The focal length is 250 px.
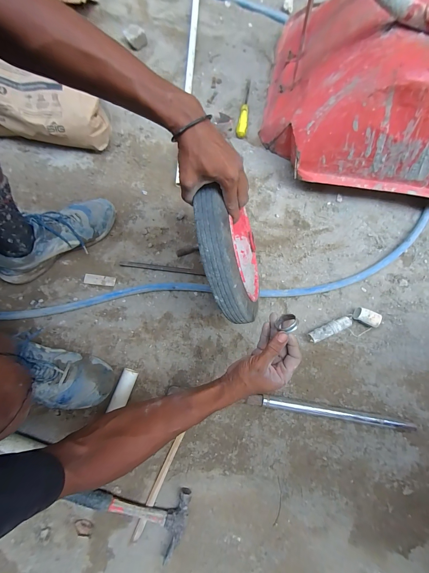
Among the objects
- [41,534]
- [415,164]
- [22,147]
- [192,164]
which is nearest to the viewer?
[192,164]

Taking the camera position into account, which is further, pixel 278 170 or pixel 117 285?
pixel 278 170

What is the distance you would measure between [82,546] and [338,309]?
71.0cm

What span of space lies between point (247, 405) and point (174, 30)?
1.125 metres

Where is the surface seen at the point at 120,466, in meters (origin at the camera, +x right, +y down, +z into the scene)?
(-0.124, 0.238, 0.327)

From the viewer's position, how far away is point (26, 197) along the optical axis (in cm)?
63.0

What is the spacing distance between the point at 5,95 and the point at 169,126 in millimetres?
538

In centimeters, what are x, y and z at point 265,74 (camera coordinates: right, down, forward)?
(16.1, -66.4, 77.3)

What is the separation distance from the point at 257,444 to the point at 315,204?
0.608 meters

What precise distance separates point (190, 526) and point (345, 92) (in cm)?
94.3

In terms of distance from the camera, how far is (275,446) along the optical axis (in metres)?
0.521

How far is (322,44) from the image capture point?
0.630 metres

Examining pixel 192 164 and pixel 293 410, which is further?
pixel 293 410

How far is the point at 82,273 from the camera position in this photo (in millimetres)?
591

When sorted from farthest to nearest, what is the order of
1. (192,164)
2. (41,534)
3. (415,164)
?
(415,164)
(41,534)
(192,164)

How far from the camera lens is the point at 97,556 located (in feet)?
1.502

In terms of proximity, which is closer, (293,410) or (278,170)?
(293,410)

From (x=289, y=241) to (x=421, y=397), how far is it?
0.467m

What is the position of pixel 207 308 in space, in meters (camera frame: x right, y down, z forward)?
(-0.016, 0.053, 0.587)

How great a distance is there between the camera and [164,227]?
2.074 ft

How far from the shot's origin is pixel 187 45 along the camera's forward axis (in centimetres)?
77.4

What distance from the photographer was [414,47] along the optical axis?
18.58 inches

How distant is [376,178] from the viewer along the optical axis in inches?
24.16
